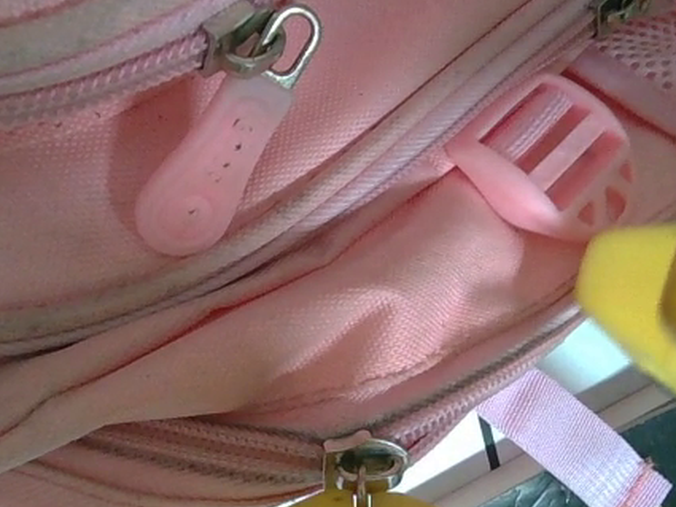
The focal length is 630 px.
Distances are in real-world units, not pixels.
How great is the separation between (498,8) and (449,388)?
7.5 centimetres

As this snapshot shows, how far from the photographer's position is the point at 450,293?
11.5 cm

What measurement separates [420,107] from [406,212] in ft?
0.06

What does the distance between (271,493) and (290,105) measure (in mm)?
66

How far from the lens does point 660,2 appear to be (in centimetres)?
14.3

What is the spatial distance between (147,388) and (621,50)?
0.403 feet

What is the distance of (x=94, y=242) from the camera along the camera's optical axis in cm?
10.3

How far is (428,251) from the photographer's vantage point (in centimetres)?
11.6

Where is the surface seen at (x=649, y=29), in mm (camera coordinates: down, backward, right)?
(-51, -145, 71)

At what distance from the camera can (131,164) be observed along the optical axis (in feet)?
0.34

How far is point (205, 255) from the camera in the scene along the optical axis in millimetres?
107

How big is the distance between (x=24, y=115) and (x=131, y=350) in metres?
0.04

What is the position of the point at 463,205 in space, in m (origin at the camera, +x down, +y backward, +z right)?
(-0.009, -0.123, 0.024)

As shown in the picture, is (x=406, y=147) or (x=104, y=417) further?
(x=406, y=147)

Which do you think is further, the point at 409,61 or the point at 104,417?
the point at 409,61

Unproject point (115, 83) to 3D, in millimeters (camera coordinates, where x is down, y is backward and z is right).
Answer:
(-25, -95, -33)

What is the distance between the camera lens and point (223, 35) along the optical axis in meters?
0.10

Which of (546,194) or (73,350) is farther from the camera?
(546,194)

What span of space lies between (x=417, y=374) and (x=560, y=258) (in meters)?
0.04

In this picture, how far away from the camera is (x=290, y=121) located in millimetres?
109

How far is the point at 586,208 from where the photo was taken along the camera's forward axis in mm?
126
